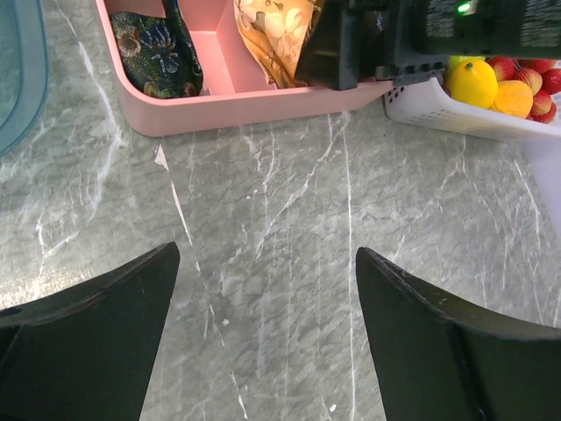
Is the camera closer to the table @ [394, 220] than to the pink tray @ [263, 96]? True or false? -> False
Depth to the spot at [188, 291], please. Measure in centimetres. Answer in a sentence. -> Along the camera's viewing axis, the spot at [188, 291] is 30.4 centimetres out.
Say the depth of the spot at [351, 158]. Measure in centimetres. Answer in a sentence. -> The distance from the camera to the spot at [351, 158] is 41.6 centimetres.
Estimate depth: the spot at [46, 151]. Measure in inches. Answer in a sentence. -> From the lens, the spot at [46, 151] is about 10.9 inches away.
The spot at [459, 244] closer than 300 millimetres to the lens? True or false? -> False
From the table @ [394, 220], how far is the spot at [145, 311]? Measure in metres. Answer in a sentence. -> Going straight from the table @ [394, 220] to the spot at [145, 311] covers 0.366 metres.
